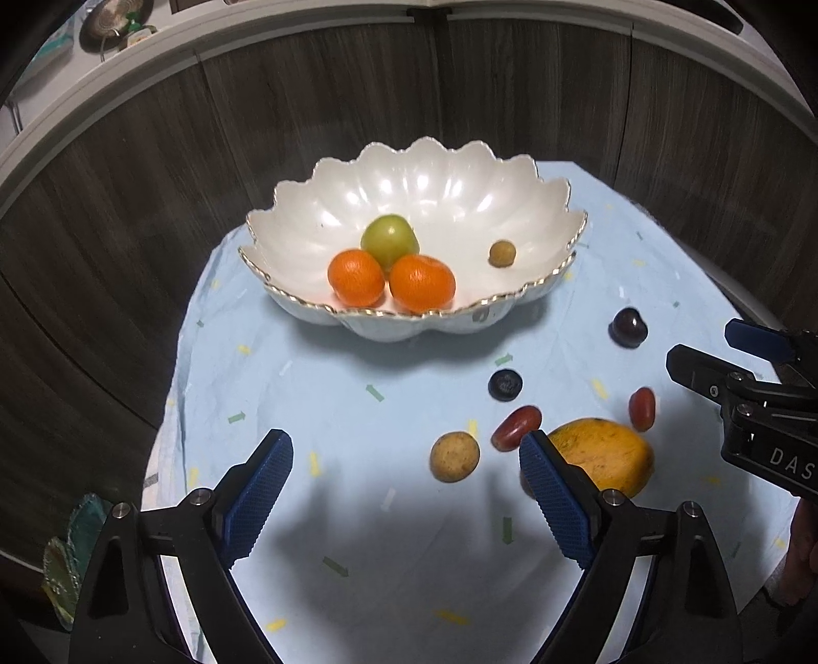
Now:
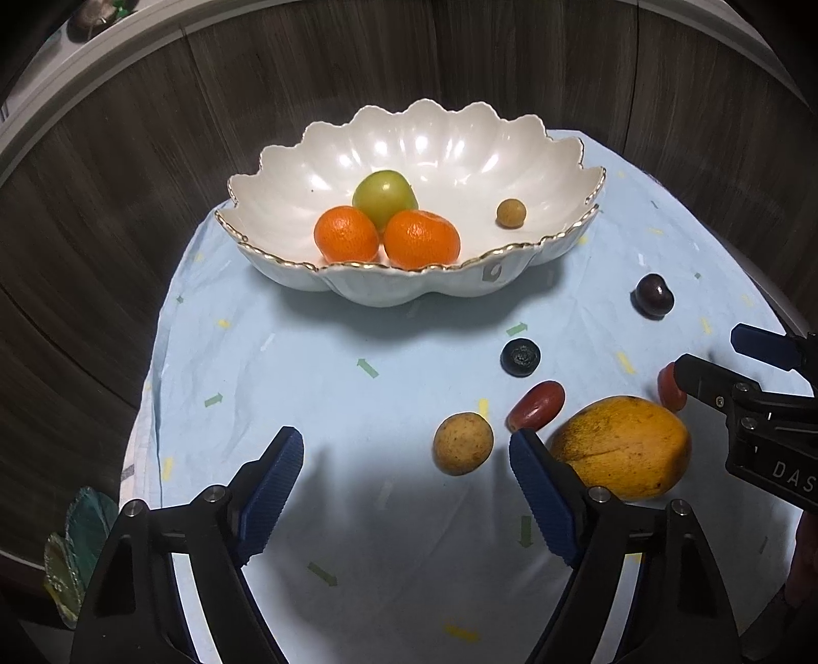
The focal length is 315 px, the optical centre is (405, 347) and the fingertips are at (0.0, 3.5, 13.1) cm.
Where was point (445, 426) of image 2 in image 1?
[440, 442]
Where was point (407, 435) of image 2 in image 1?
[407, 450]
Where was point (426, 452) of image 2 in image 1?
[424, 463]
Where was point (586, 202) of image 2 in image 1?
[567, 247]
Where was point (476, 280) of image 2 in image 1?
[467, 322]
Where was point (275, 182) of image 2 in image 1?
[289, 217]
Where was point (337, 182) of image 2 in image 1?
[345, 218]
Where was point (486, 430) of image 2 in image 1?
[473, 446]
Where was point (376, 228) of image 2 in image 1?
[382, 268]
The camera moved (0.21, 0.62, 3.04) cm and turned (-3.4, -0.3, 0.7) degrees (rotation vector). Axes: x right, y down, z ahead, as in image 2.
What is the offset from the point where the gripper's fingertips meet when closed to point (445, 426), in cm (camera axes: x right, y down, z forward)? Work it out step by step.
Same point in image 1: (440, 442)
Lens distortion: small
Corrected for the turn = (440, 442) rotated by (3.4, 0.3, -0.7) degrees = (442, 422)
Shift in y = 422 - 426 = -4 px, too small to triangulate
Estimated depth ~ 13.2 cm
Right of the camera = (x - centre x) * depth / focal length = (445 - 405) * 13.2 / 315 = 1.7 cm
Down from the camera = (y - centre y) * depth / focal length = (426 - 347) * 13.2 / 315 = 3.3 cm
Offset = (right, down, depth) - fingertips = (1.7, 3.3, 13.2) - (0.0, 3.5, 13.1) = (1.7, -0.2, 0.1) cm
Between the fingers? yes
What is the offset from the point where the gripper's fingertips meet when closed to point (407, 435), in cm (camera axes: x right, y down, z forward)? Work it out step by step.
Same point in image 1: (407, 450)
Lens distortion: small
Corrected for the turn = (407, 450) rotated by (3.4, 0.3, -0.7) degrees = (410, 430)
Shift in y = 430 - 435 = -5 px, too small to triangulate
Estimated depth ~ 14.9 cm
Right of the camera = (x - centre x) * depth / focal length = (407 - 405) * 14.9 / 315 = 0.1 cm
Down from the camera = (y - centre y) * depth / focal length = (435 - 347) * 14.9 / 315 = 4.2 cm
Offset = (right, down, depth) - fingertips = (0.1, 4.2, 14.9) - (0.0, 3.5, 13.1) = (0.1, 0.7, 1.8) cm
Between the fingers? no
